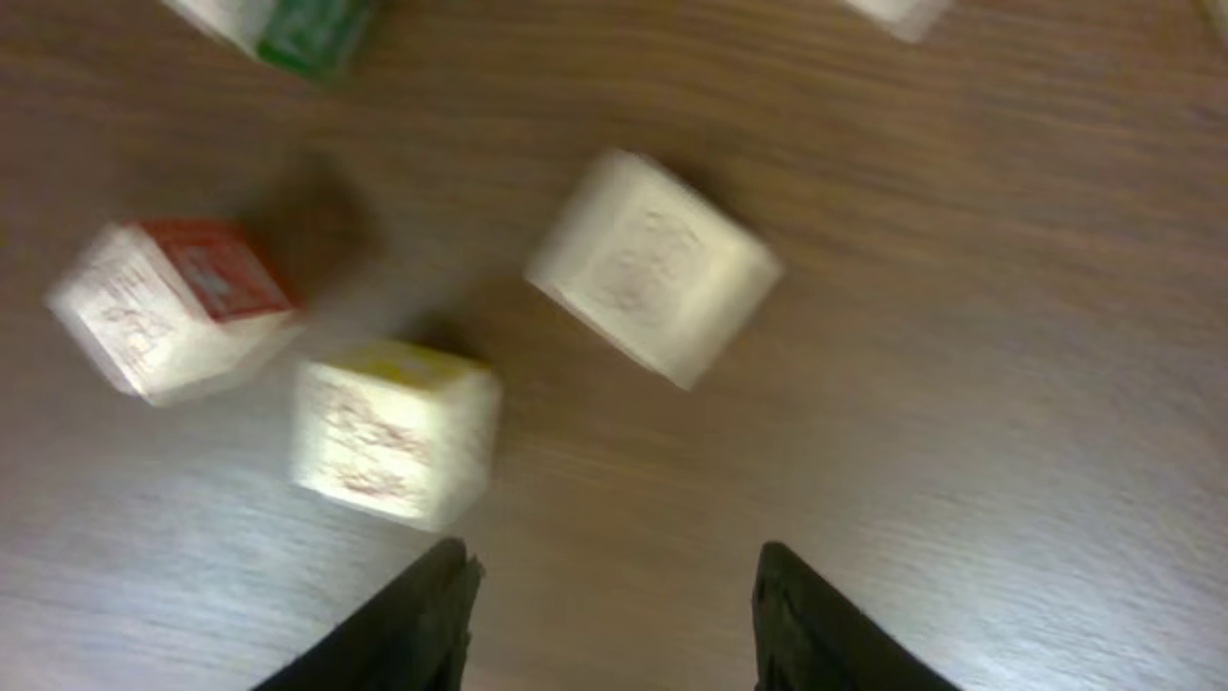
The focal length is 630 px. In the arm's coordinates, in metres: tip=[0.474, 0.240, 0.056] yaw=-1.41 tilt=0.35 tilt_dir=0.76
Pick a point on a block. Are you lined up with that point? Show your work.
Block: at (398, 400)
Where the gripper would land: (660, 449)
Error right in the image ≈ -0.054 m
Error up in the image ≈ 0.017 m
Image right, in the arm's axes = (cos(yaw), sin(yaw)) = (cos(-1.41), sin(-1.41)) = (0.160, -0.987)
Image up, in the arm's axes = (-sin(yaw), cos(yaw)) = (0.987, 0.160)
Move = error right × image right + error up × image up = -0.054 × (0.160, -0.987) + 0.017 × (0.987, 0.160) = (0.008, 0.056) m
Target = tip + move = (0.474, 0.240) + (0.008, 0.056) = (0.482, 0.296) m
Distance to move = √(0.008² + 0.056²) = 0.057 m
Lined up (within 0.02 m)? 0.057 ≥ 0.02, so no
